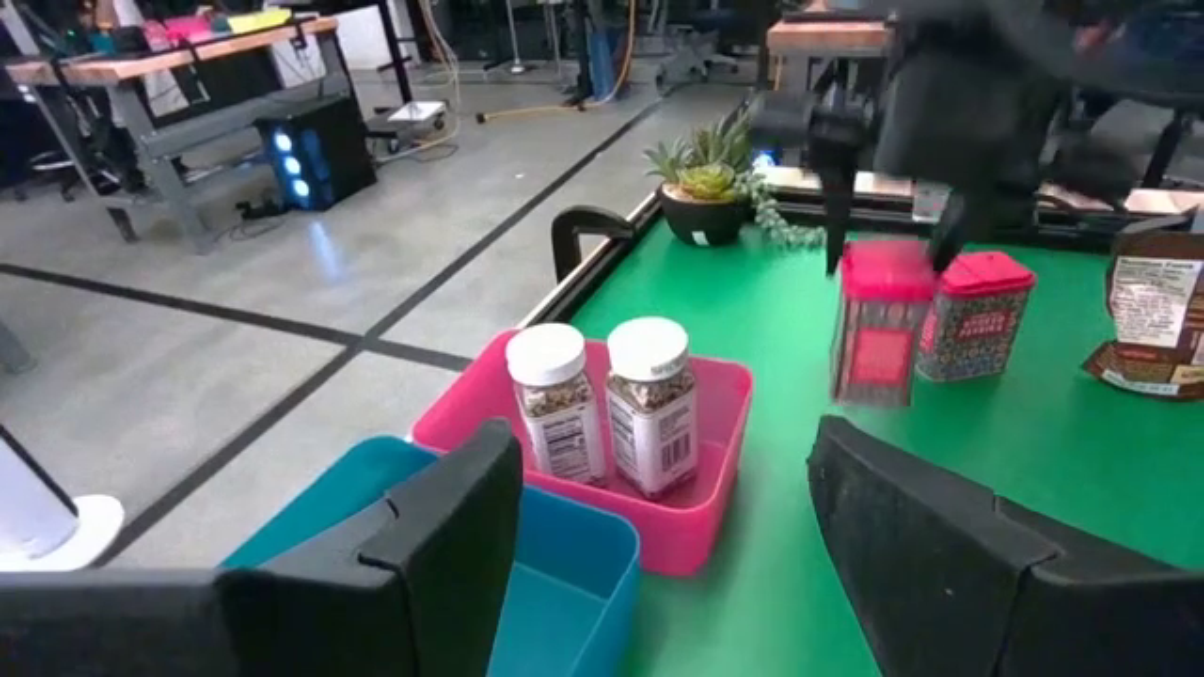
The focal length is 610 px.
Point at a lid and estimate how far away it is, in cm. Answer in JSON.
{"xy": [649, 339], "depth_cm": 36.0}
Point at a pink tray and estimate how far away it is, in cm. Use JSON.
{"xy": [674, 523], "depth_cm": 31.4}
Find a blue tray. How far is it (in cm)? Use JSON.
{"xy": [574, 576], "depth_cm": 34.8}
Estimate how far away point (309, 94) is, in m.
3.458
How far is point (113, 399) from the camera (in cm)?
211.3
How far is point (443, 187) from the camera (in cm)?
355.6
